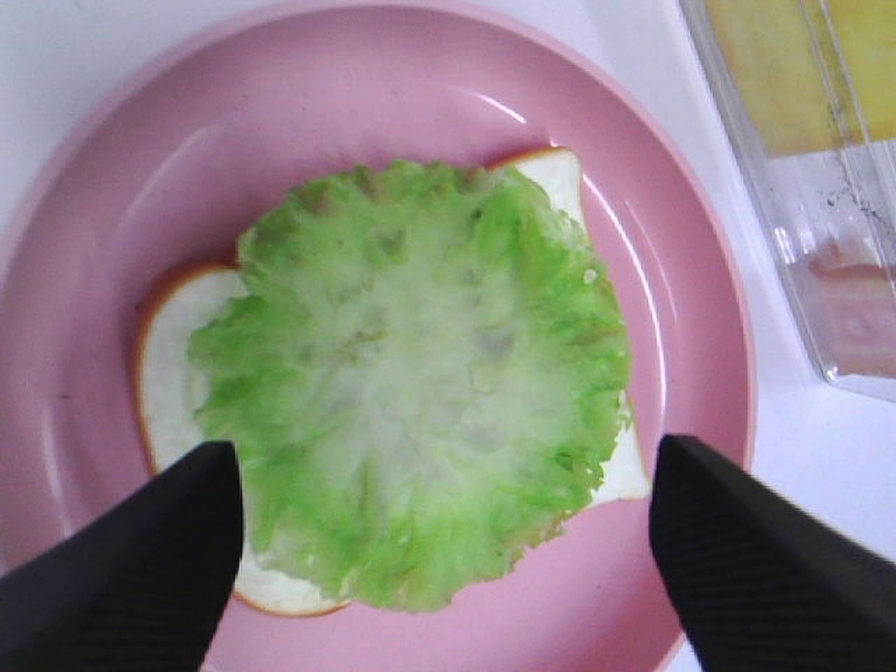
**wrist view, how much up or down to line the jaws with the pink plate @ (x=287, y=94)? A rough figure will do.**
60 mm up

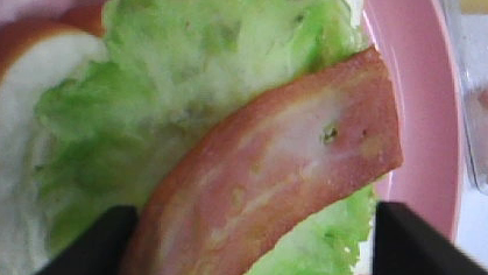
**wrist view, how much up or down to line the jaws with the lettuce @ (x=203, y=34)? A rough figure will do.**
33 mm up

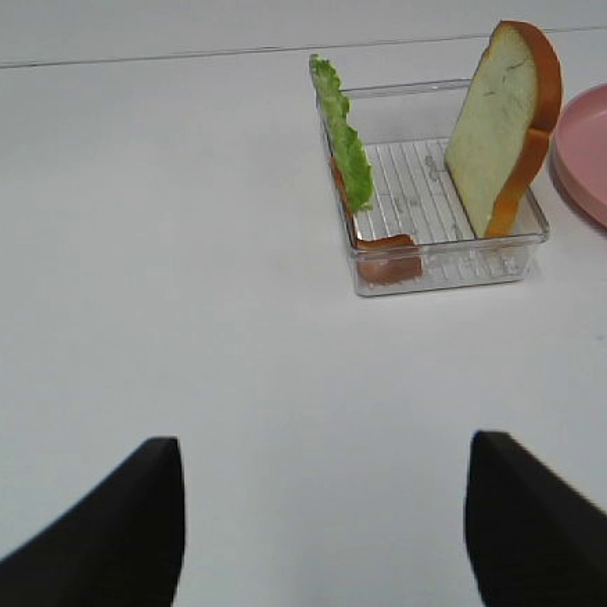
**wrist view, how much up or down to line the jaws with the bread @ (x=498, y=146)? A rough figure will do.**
5 mm up

